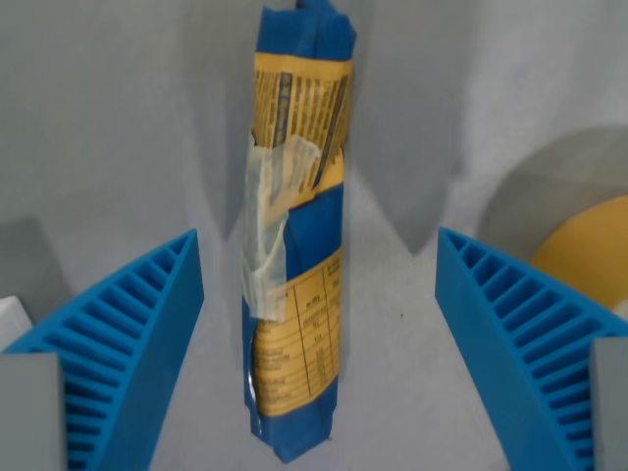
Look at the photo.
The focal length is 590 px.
Between pixel [579, 62] and pixel [233, 321], the one closer to the camera is pixel [579, 62].
Between pixel [366, 222] and pixel [579, 397], the one closer to the camera is pixel [579, 397].
Between pixel [74, 423] and pixel [8, 76], the one closer to the camera is pixel [74, 423].
Straight-line distance, pixel [579, 62] to pixel [8, 76]: 185 millimetres.
The camera is separated from pixel [47, 403] by 86 millimetres.
Measured point to point, pixel [74, 423] and pixel [579, 397] are 80 millimetres apart.
From pixel [47, 403] to pixel [233, 321] it is 143 millimetres.
